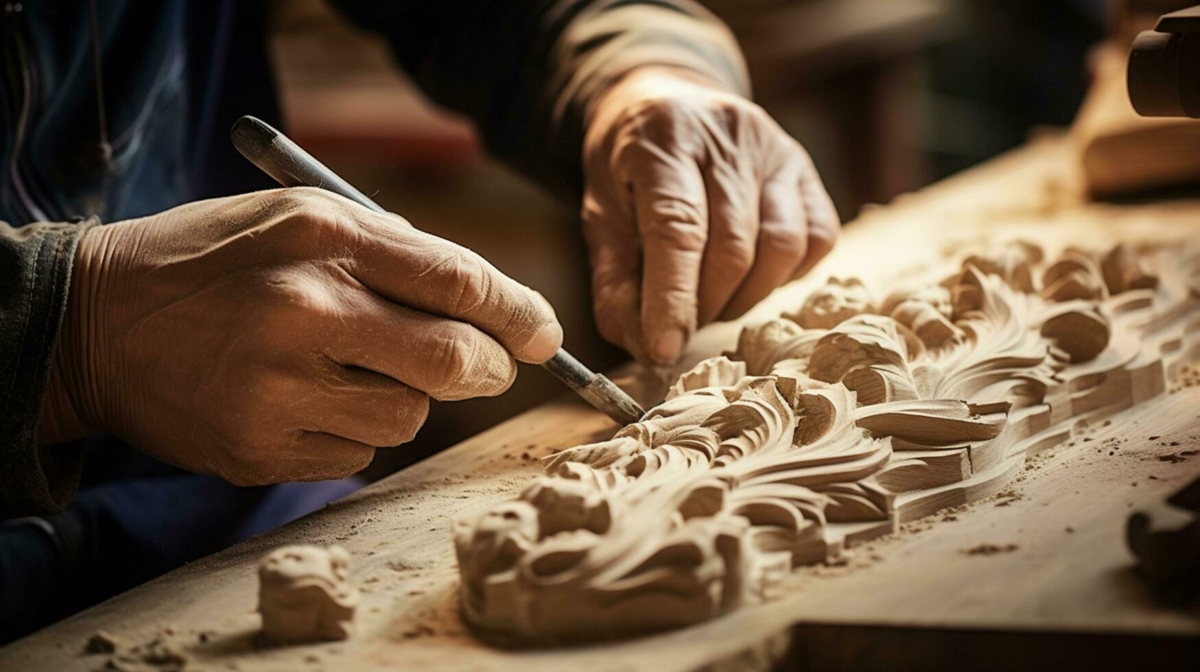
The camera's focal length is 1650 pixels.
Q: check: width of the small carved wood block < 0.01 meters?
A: no
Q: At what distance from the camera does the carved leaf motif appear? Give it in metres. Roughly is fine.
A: 0.53 meters
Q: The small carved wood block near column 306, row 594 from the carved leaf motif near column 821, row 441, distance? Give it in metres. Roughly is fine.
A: 0.17 meters
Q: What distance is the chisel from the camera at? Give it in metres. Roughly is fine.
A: 0.58 meters
